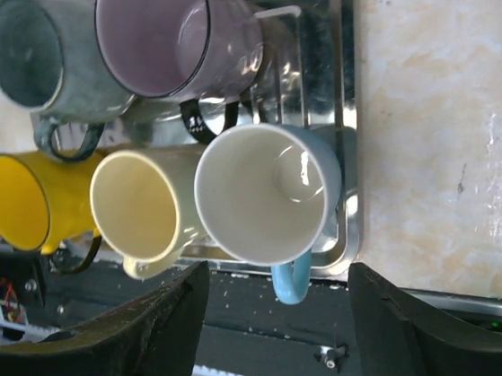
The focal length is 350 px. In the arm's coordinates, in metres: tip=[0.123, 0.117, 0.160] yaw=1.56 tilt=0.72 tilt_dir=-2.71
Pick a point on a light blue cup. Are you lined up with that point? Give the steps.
Light blue cup: at (268, 186)
Spot straight below the gripper: (312, 234)
Gap right in the picture ≈ -0.060 m
Gap up in the picture ≈ 0.013 m
Picture right, in the arm's axes = (cos(yaw), sin(yaw)) = (cos(1.56), sin(1.56)) = (0.011, 1.000)
Picture up, in the arm's axes = (-sin(yaw), cos(yaw)) = (-1.000, 0.011)
Move = gap right × picture right + gap up × picture up = -0.060 × (0.011, 1.000) + 0.013 × (-1.000, 0.011) = (-0.014, -0.060) m
Goal = tip + move = (0.123, 0.117) + (-0.014, -0.060) = (0.109, 0.057) m
Length of the move = √((-0.014)² + (-0.060)²) = 0.062 m
Lined up (within 0.02 m)? 0.062 ≥ 0.02, so no
